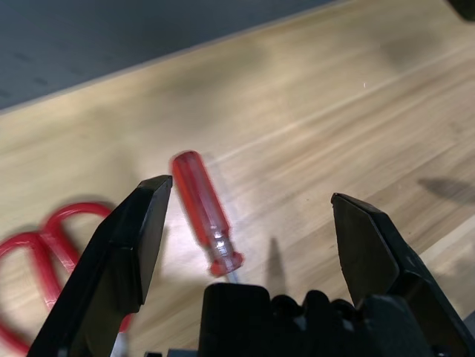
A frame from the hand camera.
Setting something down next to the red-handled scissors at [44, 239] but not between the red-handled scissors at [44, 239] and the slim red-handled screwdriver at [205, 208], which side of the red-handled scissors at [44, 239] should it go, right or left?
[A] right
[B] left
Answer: B
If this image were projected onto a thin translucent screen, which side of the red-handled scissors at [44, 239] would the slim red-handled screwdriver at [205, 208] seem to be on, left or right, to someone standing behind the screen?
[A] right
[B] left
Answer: B
